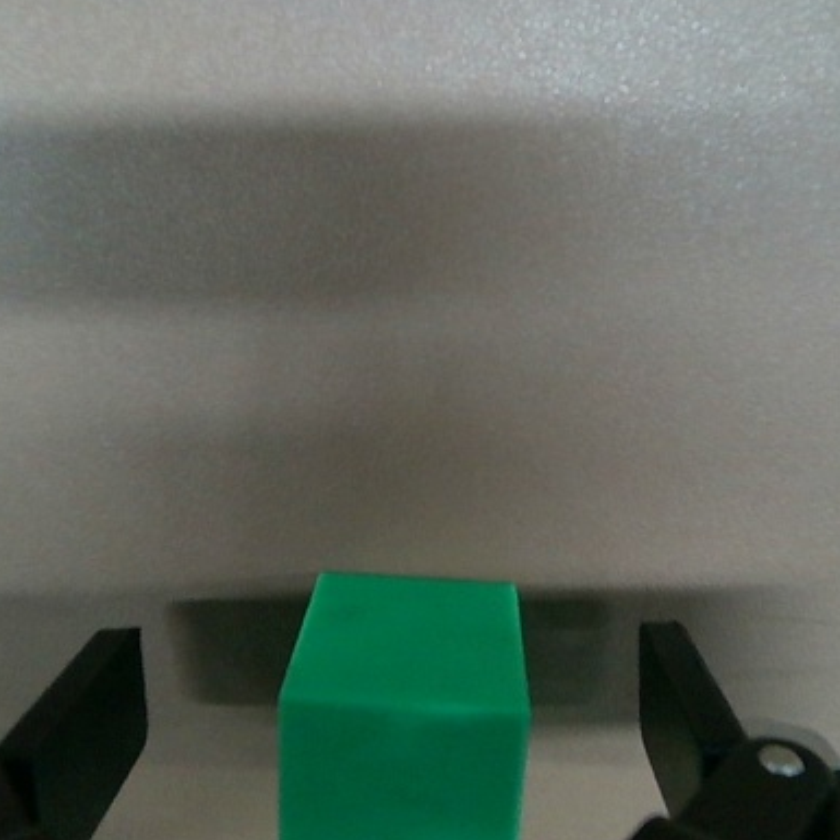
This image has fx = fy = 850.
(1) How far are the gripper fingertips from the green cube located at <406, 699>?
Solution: Estimated at 1.8 in.
